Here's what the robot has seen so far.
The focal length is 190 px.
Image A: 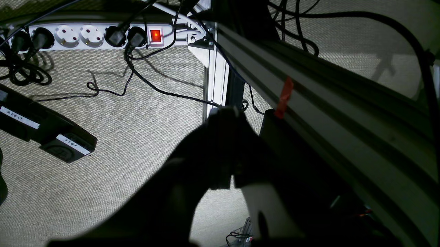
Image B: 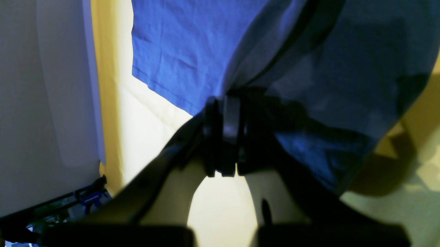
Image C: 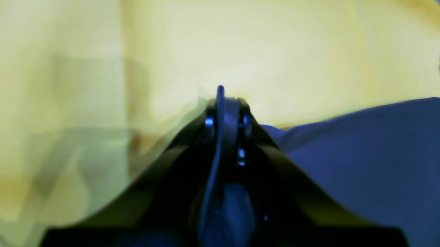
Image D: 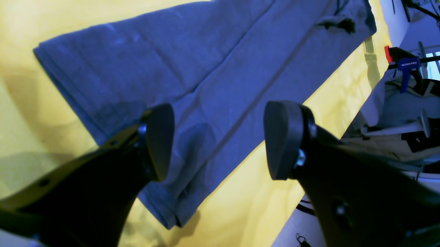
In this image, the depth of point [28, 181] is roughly 4.4 inches.
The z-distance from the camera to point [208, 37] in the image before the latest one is 5.4 inches.
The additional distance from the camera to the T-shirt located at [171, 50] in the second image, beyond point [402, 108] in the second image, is 6.1 inches.
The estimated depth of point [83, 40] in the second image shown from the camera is 19.7 inches.
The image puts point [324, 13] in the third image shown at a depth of 7.1 inches.
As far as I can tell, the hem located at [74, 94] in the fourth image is 4.8 inches from the camera.
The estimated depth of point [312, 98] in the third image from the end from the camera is 5.1 inches.
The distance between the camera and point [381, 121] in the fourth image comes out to 48.1 inches.
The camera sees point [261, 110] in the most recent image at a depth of 9.1 inches.
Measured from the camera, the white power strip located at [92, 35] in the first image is 14.6 inches away.
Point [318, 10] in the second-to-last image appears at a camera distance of 7.1 inches.
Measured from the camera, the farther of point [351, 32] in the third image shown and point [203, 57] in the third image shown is point [351, 32] in the third image shown.
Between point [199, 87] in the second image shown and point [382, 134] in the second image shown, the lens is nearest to point [382, 134] in the second image shown.
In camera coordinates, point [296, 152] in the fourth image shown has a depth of 3.2 inches.
